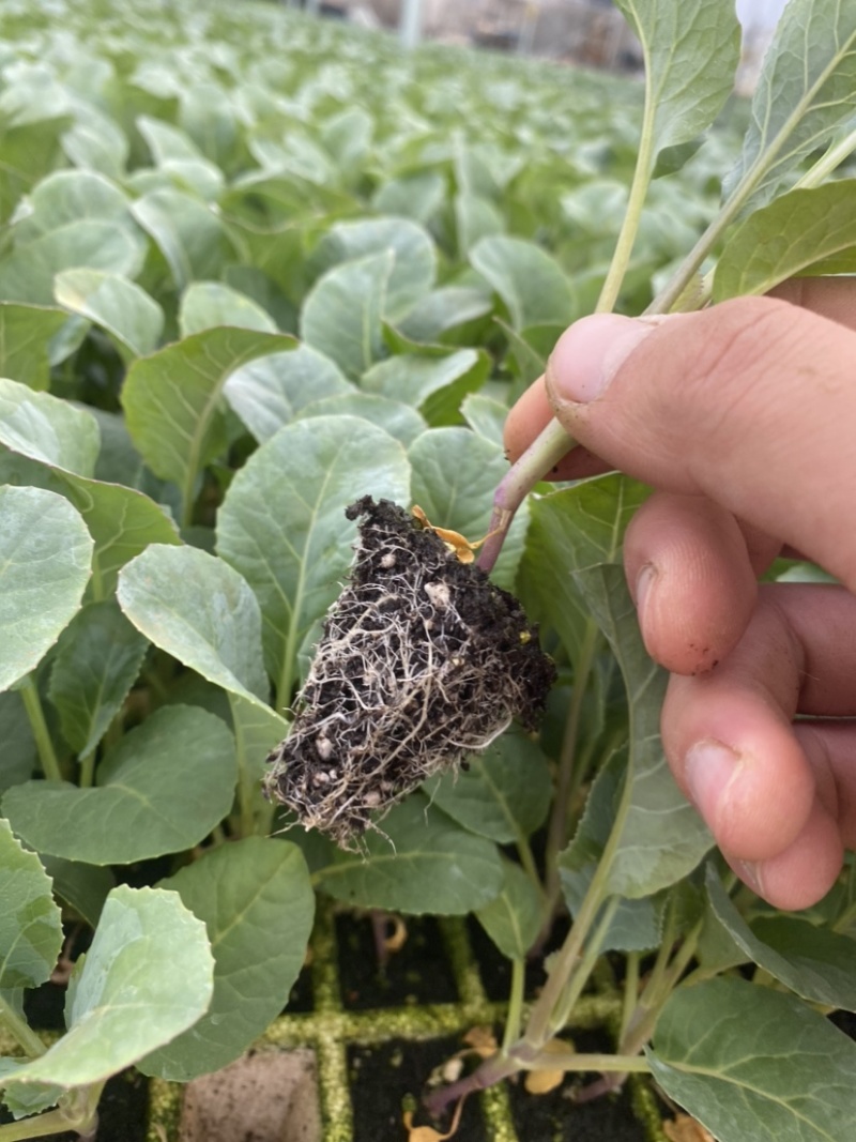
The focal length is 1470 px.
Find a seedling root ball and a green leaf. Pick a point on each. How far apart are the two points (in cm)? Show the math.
Seedling root ball: at (406, 678), depth ~ 19.7 cm
Green leaf: at (650, 777), depth ~ 22.1 cm
Offset in the image plane ~ 4.0 cm
Depth offset = 22.1 - 19.7 = 2.4 cm
Straight-line distance = sqrt(offset in the image plane**2 + depth offset**2) = sqrt(4.0**2 + 2.4**2) = 4.7 cm
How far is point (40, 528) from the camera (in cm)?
19.1
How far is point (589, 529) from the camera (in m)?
0.22
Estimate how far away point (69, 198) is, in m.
0.32
